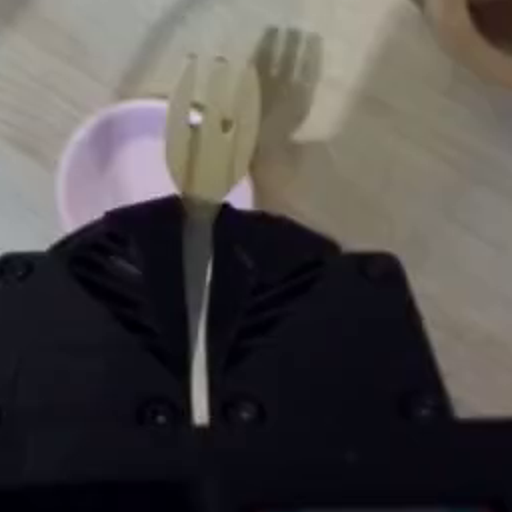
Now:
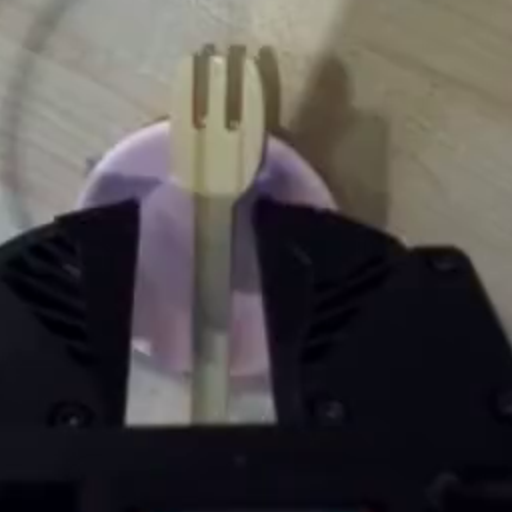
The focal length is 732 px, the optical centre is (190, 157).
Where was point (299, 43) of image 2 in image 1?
[236, 55]
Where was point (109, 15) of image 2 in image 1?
[102, 28]
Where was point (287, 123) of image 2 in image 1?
hidden
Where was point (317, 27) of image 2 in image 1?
[247, 45]
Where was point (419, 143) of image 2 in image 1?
[315, 131]
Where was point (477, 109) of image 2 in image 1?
[355, 109]
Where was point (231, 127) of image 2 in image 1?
moved
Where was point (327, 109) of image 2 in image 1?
hidden
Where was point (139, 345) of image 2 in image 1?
hidden
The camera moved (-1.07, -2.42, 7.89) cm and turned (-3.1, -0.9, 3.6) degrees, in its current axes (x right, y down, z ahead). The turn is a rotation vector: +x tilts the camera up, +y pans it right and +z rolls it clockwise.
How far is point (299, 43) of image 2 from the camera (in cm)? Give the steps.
Match in image 1: (236, 55)
Lens distortion: small
Without the rotation = (236, 55) rotated by (3.1, 0.9, -3.6) degrees = (240, 11)
Disparity in x = 240 - 299 = -59 px
Pixels from centre = 240 - 190 = 50 px
Depth = (focal length × move right - pixels from centre × move ahead) / disparity = (732 × (-1.07) - 50 × 7.89) / (-59) = (-783.24 - 394.5) / (-59) = -1177.74 / (-59) = 20.0 cm
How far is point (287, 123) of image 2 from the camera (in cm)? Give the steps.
Match in image 1: hidden, so can't triangulate
Depth ≈ 20.4 cm
